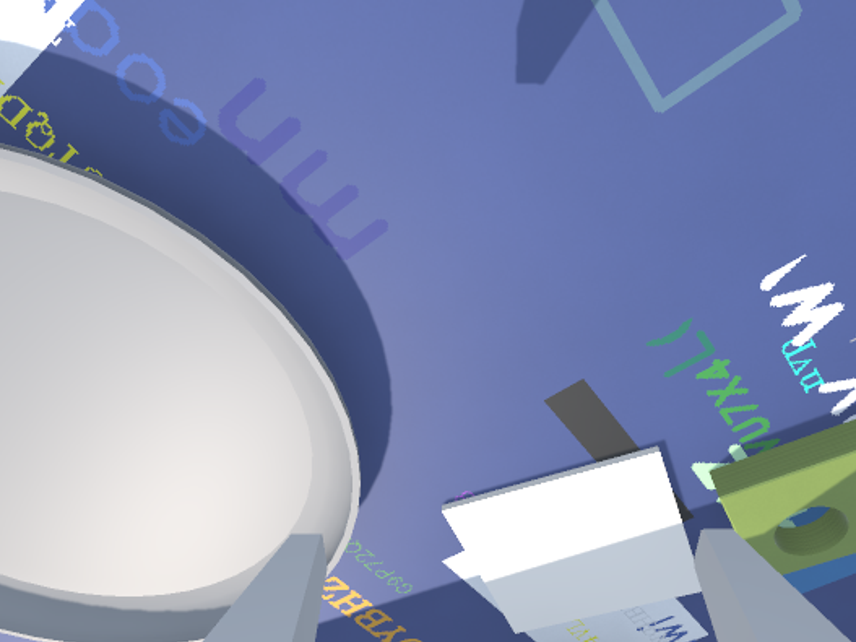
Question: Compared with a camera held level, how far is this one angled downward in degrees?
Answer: 58

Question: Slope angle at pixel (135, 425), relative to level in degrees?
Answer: 0

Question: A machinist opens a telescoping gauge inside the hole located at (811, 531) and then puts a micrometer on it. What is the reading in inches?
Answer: 0.9

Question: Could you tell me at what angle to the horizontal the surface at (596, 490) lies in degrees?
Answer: 0

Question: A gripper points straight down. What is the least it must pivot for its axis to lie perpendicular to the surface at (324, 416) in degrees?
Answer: 24

